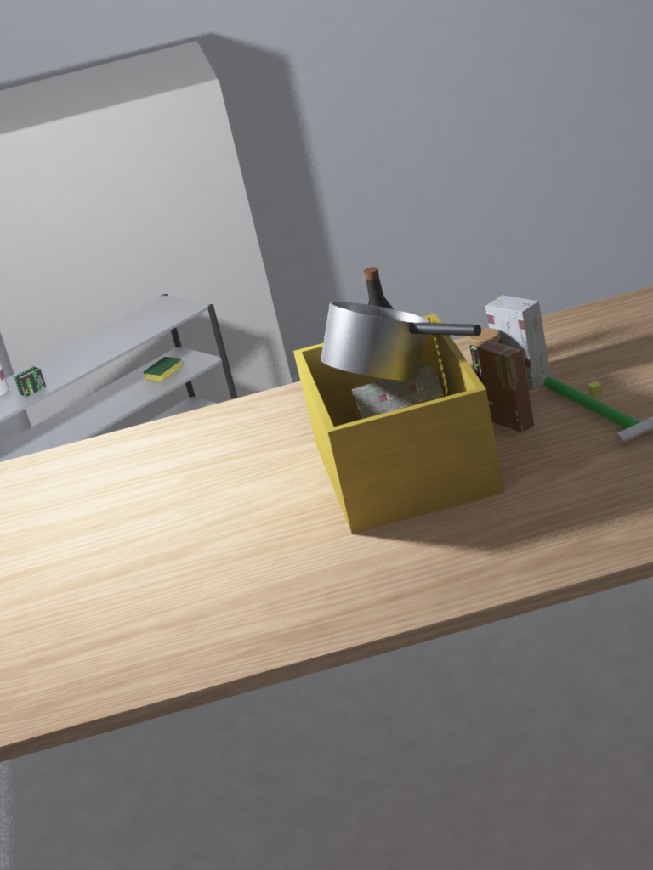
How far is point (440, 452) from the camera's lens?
300.8cm

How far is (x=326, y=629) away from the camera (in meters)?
2.784

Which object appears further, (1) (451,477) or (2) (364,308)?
(2) (364,308)

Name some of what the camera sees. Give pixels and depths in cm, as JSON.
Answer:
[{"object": "pot", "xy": [381, 340], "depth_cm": 310.4}]

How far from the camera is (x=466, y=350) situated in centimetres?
366.5

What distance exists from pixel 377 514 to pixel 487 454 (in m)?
0.232

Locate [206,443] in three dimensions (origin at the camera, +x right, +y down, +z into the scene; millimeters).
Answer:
(-261, 17, 3524)

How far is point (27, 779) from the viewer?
4.180 meters

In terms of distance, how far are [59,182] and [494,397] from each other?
1.982 m

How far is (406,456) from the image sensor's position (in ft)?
9.841

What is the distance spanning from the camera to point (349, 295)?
5916mm

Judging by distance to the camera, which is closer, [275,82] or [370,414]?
[370,414]

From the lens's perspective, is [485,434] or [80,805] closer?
[485,434]

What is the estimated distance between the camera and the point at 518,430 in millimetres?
3268

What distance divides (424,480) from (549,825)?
40.77 inches

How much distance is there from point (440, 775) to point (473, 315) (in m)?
2.446

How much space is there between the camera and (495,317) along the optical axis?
3402 millimetres

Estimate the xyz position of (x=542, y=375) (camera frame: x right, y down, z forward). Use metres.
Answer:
(0.456, -0.126, 3.428)
